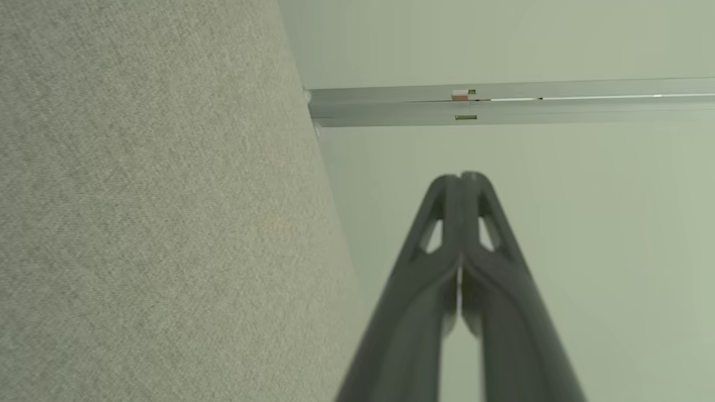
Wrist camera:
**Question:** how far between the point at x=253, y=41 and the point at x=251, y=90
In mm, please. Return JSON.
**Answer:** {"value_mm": 32}

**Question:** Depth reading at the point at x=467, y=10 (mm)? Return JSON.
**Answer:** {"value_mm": 626}

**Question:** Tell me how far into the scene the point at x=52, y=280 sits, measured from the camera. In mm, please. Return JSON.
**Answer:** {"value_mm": 186}

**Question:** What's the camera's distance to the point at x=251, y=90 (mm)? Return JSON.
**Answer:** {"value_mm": 316}

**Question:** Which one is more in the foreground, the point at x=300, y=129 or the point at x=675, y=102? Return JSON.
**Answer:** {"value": "point at x=300, y=129"}

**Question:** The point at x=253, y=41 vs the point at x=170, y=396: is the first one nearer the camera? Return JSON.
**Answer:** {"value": false}

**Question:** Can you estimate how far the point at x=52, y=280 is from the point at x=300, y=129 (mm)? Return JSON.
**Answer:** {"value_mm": 242}

